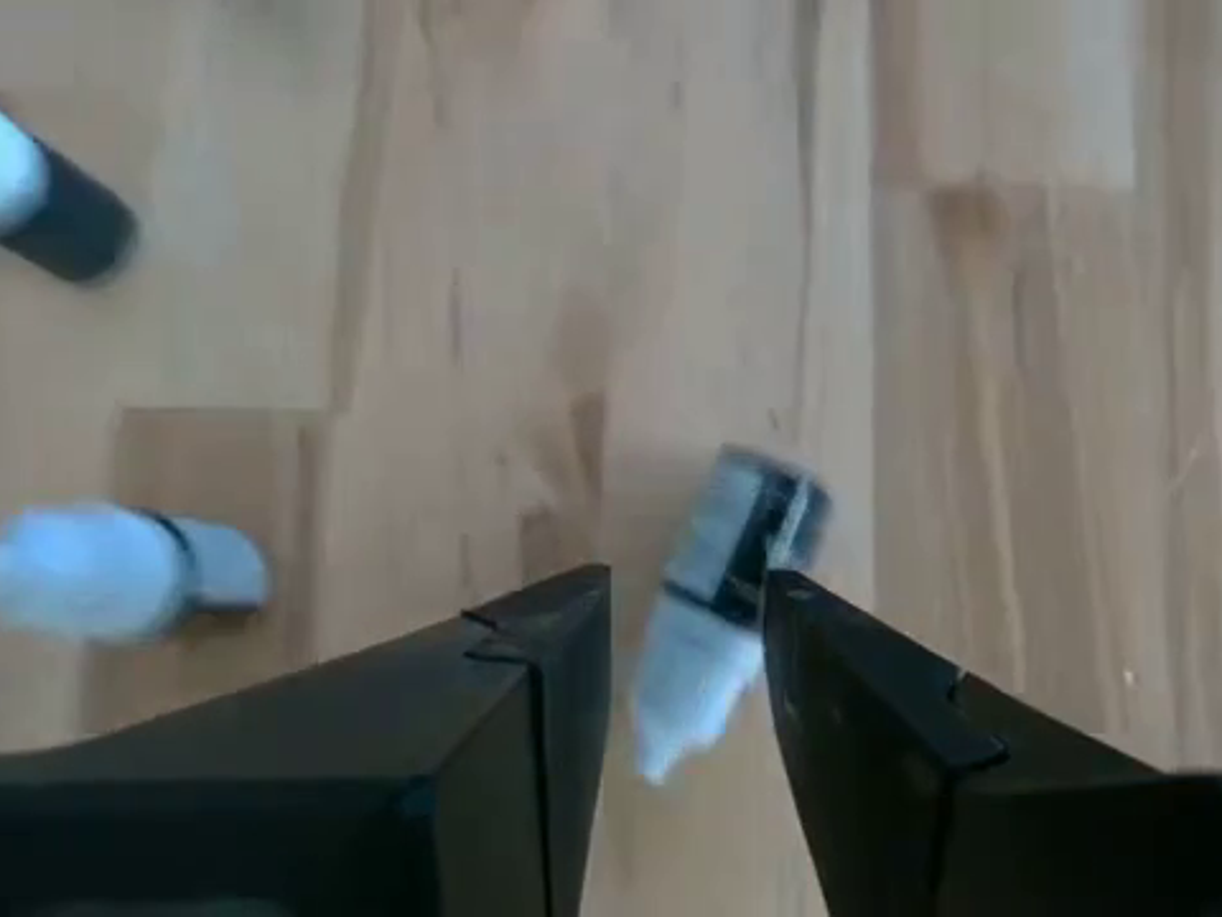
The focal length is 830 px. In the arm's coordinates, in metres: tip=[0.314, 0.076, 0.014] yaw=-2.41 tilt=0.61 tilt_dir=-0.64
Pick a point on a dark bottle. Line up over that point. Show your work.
Dark bottle: pixel (737, 533)
Where the gripper would land: (700, 606)
Error right in the picture ≈ 0.005 m
Error up in the picture ≈ 0.010 m
Picture right, in the arm's axes = (cos(yaw), sin(yaw)) = (cos(-2.41), sin(-2.41)) = (-0.744, -0.668)
Picture up, in the arm's axes = (-sin(yaw), cos(yaw)) = (0.668, -0.744)
Move = error right * picture right + error up * picture up = 0.005 * (-0.744, -0.668) + 0.010 * (0.668, -0.744) = (0.003, -0.011) m
Target = tip + move = (0.314, 0.076) + (0.003, -0.011) = (0.317, 0.065) m
Distance to move = sqrt(0.003^2 + (-0.011)^2) = 0.011 m
Already lined up (within 0.02 m)? 0.011 < 0.02, so yes
